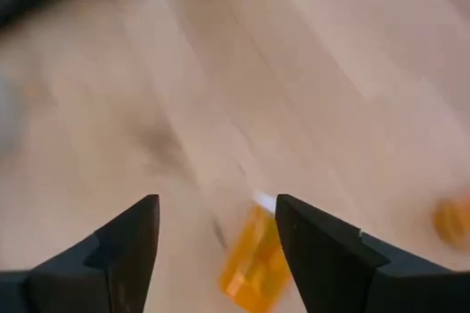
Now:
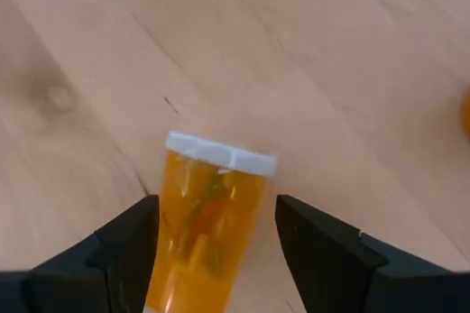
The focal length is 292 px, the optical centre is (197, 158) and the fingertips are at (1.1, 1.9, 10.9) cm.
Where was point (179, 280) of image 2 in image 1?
[243, 289]
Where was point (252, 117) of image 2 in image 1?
[294, 189]
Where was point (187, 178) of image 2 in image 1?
[263, 225]
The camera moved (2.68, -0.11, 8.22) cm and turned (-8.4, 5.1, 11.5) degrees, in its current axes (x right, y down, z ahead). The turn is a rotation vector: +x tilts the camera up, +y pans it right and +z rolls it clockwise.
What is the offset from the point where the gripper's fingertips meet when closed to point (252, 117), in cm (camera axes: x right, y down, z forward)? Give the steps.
Match in image 1: (294, 189)
Lens distortion: small, but there's too little parallax to triangulate reliably
Depth by eye ≈ 14.1 cm
Right of the camera = (x - centre x) × depth / focal length = (252 - 197) × 14.1 / 292 = 2.7 cm
Down from the camera = (y - centre y) × depth / focal length = (117 - 158) × 14.1 / 292 = -2.0 cm
From the fingertips = (right, down, depth) - fingertips = (2.7, -2.0, 14.1) - (1.1, 1.9, 10.9) = (1.6, -3.9, 3.2) cm
Between the fingers? no
